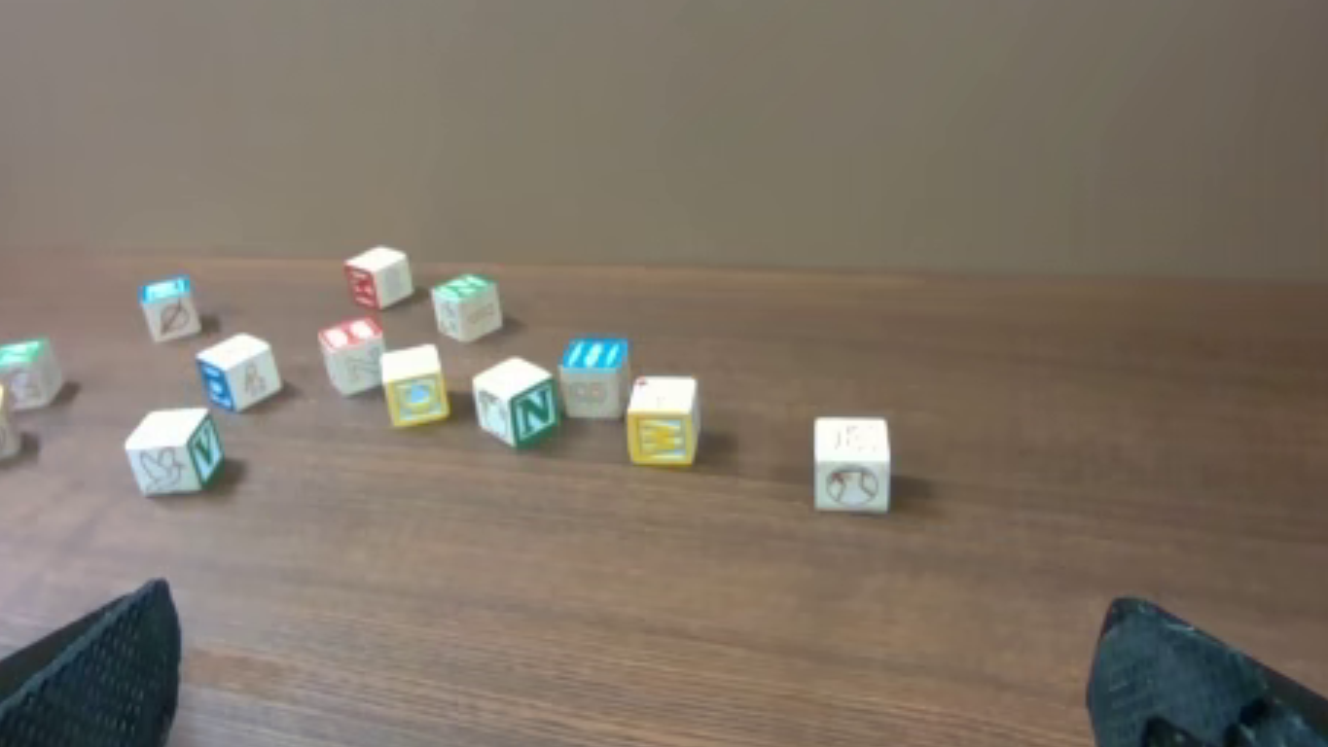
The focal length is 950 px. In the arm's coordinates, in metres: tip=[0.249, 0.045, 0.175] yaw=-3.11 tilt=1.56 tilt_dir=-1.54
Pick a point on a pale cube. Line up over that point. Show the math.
Pale cube: pixel (850, 439)
Where the gripper would land: below the image
Error right in the image ~ 0.077 m
Error up in the image ~ 0.265 m
Image right, in the arm's axes = (cos(yaw), sin(yaw)) = (cos(-3.11), sin(-3.11)) = (-1.000, -0.032)
Image up, in the arm's axes = (-sin(yaw), cos(yaw)) = (0.032, -1.000)
Move = error right * image right + error up * image up = 0.077 * (-1.000, -0.032) + 0.265 * (0.032, -1.000) = (-0.069, -0.267) m
New position = tip + move = (0.249, 0.045) + (-0.069, -0.267) = (0.180, -0.222) m
Distance to move = sqrt((-0.069)**2 + (-0.267)**2) = 0.276 m
Lined up already (within 0.02 m)? 0.276 >= 0.02, so no
